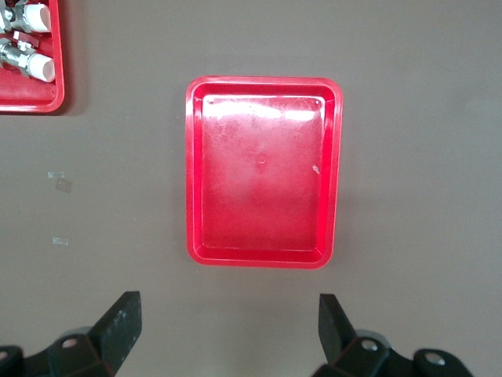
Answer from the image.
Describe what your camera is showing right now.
An empty red tray sits on a plain grey surface above two black gripper fingers, with part of another red tray holding metal fittings with white ends at the top left.
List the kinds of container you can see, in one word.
Trays
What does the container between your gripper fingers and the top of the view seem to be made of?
It seems to be made of shiny plastic.
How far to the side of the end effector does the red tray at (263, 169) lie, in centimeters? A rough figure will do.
3 right
